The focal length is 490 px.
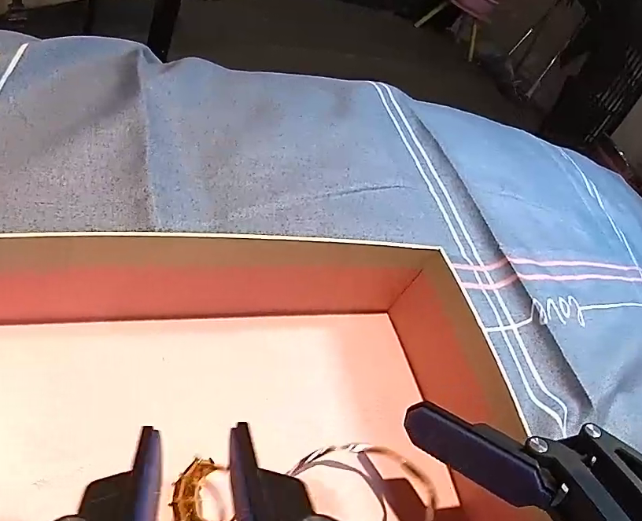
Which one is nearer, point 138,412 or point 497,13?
point 138,412

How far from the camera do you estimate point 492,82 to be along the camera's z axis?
260.4 cm

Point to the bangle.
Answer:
[364, 493]

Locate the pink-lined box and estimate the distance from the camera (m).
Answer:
[191,265], 0.166 m

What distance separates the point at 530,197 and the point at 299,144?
235mm

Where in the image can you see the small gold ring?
(191, 493)

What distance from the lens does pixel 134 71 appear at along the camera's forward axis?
0.278 m

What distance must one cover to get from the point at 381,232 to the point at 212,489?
17.7 centimetres

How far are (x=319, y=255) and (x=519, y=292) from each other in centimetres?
18.1

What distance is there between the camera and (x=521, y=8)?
8.475 ft

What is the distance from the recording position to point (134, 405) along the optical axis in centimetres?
15.7

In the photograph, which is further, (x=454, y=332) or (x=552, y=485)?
(x=454, y=332)

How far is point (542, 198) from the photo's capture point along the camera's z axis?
0.425m

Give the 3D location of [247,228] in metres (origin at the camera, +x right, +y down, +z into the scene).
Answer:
(-0.036, -0.016, 0.240)

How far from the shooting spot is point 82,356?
15.8 cm

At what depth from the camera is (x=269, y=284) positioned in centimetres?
19.2

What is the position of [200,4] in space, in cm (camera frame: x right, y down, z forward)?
(-41.0, -102.2, 167.6)

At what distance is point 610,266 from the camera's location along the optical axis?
42.1 cm

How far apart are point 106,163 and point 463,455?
20.5 centimetres

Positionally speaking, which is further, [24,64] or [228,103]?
[228,103]
